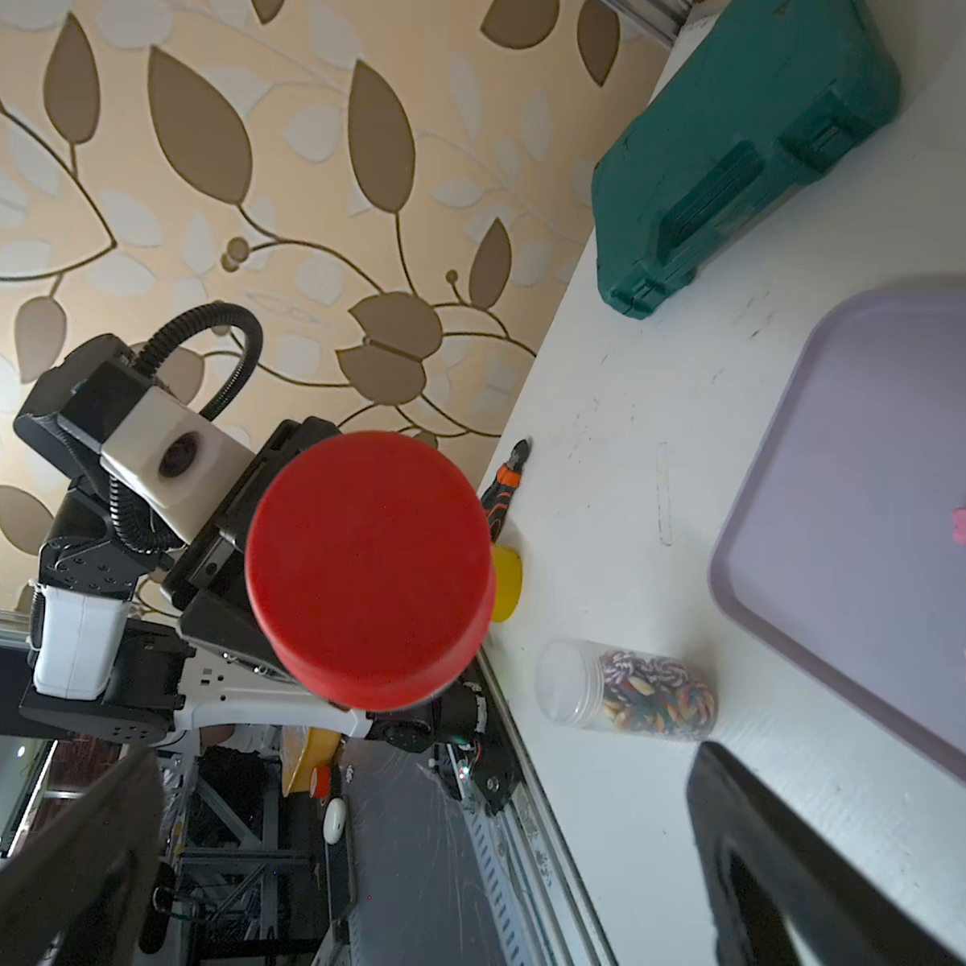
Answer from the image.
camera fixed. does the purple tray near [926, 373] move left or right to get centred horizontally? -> left
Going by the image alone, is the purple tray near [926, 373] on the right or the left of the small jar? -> right
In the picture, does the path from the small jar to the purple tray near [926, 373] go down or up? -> up
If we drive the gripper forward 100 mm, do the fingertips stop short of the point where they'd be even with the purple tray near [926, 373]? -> yes
